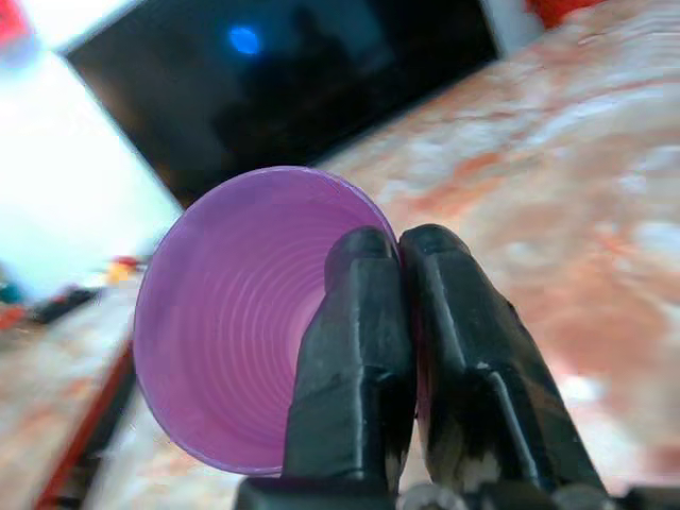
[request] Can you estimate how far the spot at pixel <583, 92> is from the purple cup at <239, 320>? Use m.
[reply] About 0.559 m.
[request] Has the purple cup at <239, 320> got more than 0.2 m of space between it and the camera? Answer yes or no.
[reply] No.
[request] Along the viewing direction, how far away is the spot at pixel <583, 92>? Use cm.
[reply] About 52.5 cm.
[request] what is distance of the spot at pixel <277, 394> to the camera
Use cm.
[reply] About 13.2 cm.
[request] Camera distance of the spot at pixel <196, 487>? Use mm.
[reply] About 309 mm.
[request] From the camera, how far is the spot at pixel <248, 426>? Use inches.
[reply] About 4.4 in.
